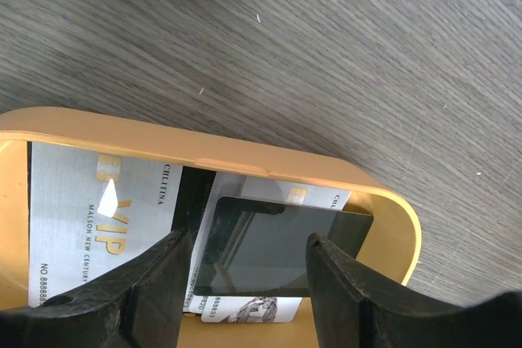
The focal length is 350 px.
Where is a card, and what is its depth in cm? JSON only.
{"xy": [103, 196], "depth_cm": 13.7}
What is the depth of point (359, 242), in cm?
17.9
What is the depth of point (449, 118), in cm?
17.7
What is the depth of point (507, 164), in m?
0.20
